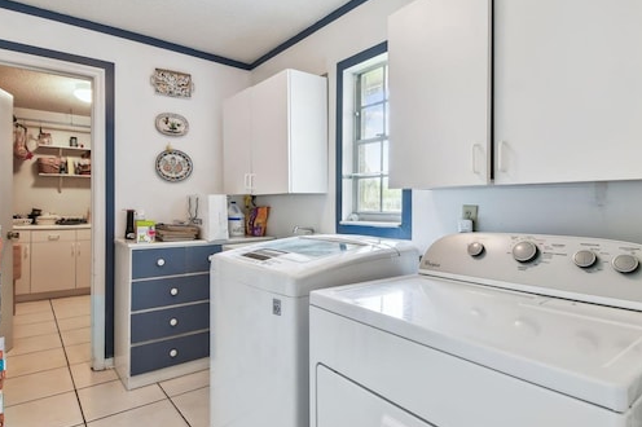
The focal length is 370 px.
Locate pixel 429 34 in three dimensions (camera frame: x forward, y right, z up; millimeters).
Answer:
(1519, 429, 720)

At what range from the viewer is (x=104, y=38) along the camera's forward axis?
268cm

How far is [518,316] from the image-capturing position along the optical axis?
3.18 feet

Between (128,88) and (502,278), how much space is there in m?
2.84

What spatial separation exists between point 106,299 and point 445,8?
2.84 m

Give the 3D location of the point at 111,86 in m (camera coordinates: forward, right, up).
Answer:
(2.72, -1.59, 0.96)

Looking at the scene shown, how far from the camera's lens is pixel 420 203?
6.56 feet

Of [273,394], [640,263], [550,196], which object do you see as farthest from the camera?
[550,196]

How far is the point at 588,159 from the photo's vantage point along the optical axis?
45.1 inches

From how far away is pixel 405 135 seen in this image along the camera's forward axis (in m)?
1.62

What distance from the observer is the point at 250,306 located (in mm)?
1402

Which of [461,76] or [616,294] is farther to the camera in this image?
[461,76]

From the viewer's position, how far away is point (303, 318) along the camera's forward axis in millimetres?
1230

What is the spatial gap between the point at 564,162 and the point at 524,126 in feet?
0.57

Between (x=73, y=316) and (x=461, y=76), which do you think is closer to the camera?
(x=461, y=76)

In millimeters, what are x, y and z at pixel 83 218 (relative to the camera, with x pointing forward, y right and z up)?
(5142, -3410, -65)

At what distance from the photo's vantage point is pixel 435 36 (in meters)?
1.50

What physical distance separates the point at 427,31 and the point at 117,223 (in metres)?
2.48

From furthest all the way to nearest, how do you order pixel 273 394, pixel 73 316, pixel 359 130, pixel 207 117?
pixel 73 316
pixel 207 117
pixel 359 130
pixel 273 394

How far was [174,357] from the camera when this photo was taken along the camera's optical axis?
2589 mm

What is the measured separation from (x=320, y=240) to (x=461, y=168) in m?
0.83

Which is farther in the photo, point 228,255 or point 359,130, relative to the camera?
point 359,130

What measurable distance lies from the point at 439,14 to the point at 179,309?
2.34m
